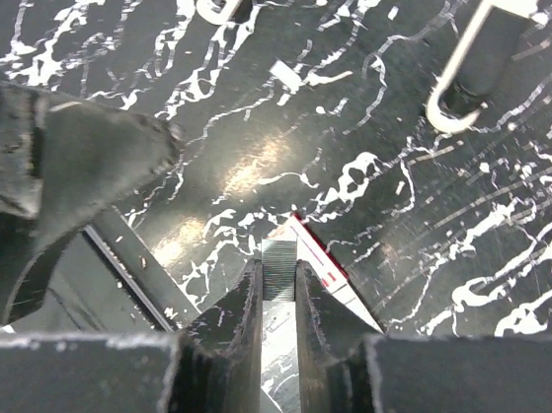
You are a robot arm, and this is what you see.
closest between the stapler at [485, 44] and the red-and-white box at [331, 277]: stapler
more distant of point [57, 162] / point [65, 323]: point [65, 323]
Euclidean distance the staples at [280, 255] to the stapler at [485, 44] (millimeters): 205
